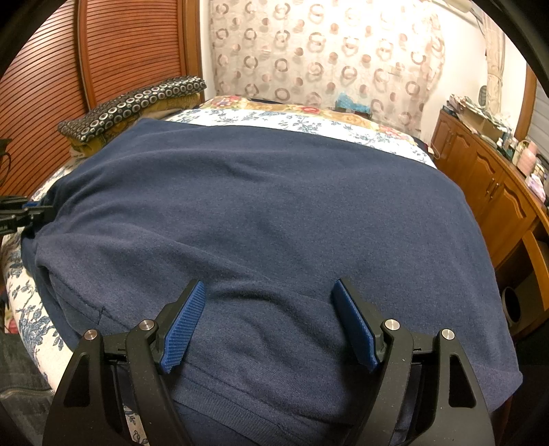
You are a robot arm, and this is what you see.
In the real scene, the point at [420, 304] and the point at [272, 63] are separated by 86.9 inches, point to point.
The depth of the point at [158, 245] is 4.7 inches.
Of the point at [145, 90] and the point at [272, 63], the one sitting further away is the point at [272, 63].
